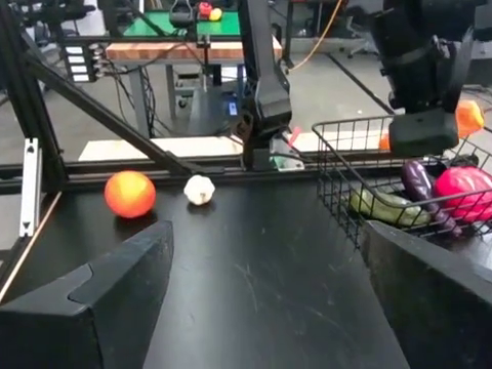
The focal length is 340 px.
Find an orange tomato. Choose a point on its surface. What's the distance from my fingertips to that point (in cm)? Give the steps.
Where the fingertips would meet: pixel (277, 241), depth ~ 10.9 cm
Orange tomato: pixel (130, 193), depth ~ 49.6 cm
Ahead = object depth - fingertip depth = 49.6 - 10.9 = 38.7 cm
Right of the fingertips ~ -18.0 cm
Down from the fingertips ~ -0.5 cm
Distance = sqrt(ahead**2 + right**2 + down**2) = sqrt(38.7**2 + (-18.0)**2 + (-0.5)**2) = 42.7 cm
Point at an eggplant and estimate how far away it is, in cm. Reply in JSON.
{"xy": [420, 185], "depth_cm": 54.9}
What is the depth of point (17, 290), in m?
0.42
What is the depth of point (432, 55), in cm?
33.2
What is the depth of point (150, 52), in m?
1.48
